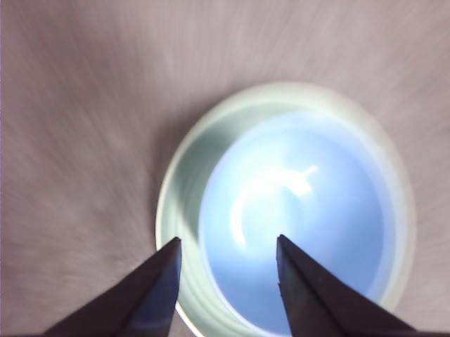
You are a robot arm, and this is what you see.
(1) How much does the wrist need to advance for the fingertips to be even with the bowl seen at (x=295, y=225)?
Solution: 0.133 m
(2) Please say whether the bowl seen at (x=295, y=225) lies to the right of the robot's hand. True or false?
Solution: true
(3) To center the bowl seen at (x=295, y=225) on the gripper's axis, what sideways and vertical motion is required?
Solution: right 0.055 m, then down 0.070 m
